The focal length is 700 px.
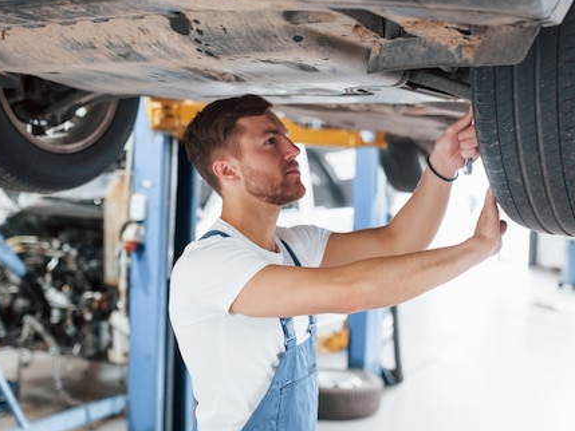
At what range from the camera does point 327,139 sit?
12.4 ft

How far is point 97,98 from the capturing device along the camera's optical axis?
2.21 metres

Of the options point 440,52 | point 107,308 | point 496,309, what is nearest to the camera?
point 440,52

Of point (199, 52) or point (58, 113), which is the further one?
point (58, 113)

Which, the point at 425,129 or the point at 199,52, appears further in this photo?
the point at 425,129

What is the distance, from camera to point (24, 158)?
7.17 feet

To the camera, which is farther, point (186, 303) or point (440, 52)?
point (186, 303)

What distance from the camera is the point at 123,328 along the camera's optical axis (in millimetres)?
4604

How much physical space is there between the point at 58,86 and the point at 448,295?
788cm

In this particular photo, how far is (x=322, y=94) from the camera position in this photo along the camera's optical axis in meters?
1.85

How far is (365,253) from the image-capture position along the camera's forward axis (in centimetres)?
200

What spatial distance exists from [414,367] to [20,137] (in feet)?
13.7

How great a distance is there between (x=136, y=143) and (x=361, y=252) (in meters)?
1.54

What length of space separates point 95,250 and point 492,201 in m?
4.13

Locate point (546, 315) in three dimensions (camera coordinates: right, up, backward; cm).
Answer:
(300, -116, -807)

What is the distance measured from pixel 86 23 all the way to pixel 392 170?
322 cm

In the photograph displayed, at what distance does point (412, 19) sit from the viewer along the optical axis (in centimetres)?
107

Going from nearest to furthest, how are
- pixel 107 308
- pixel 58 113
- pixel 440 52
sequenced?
1. pixel 440 52
2. pixel 58 113
3. pixel 107 308

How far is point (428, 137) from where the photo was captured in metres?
3.55

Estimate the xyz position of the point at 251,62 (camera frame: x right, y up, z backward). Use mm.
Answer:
(-75, 317, -1452)

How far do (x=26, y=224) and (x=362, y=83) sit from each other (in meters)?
4.72

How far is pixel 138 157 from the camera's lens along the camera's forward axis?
3.16m

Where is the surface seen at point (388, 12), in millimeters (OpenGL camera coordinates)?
(147, 296, -1022)
